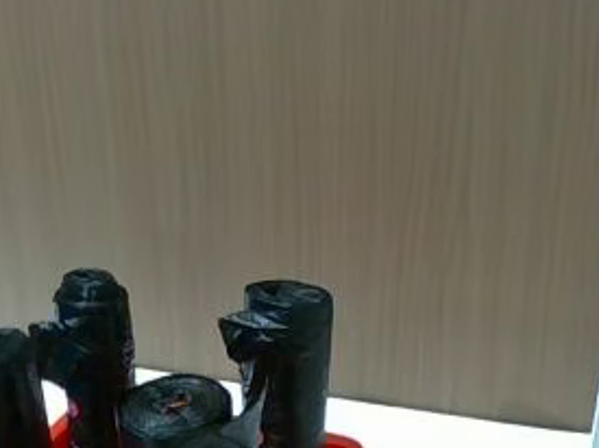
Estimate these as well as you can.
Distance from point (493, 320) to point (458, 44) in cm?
19.2 cm
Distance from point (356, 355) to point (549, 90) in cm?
23.8 cm
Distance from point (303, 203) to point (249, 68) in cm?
10.2 cm
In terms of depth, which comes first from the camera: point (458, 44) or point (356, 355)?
point (458, 44)
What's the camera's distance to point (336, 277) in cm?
62.8 cm
